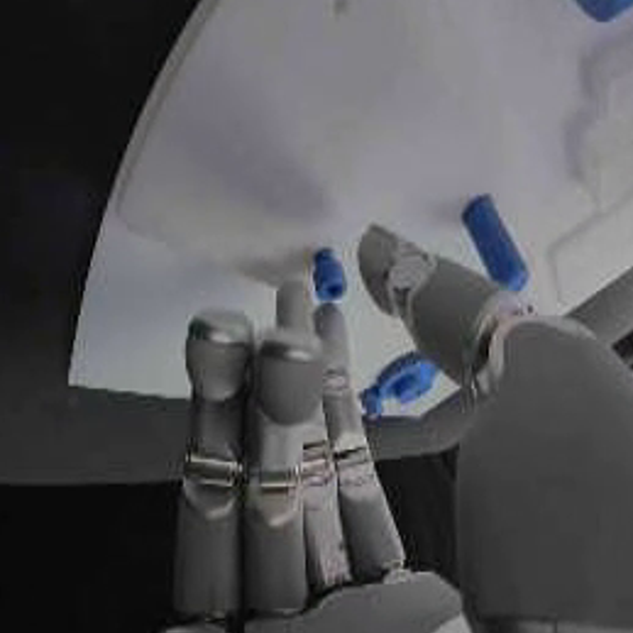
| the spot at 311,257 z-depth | 14.6 cm |
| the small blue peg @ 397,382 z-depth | 27.2 cm |
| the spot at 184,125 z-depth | 9.5 cm |
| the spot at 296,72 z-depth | 9.4 cm |
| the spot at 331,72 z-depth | 9.5 cm |
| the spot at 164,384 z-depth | 19.8 cm |
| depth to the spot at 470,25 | 8.9 cm |
